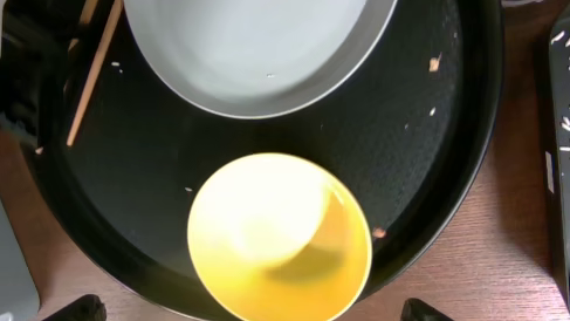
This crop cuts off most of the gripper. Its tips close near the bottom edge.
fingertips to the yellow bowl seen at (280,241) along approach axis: 7 inches
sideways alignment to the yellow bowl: right 1 inch
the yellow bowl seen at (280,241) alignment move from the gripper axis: right 1 inch, then down 4 inches
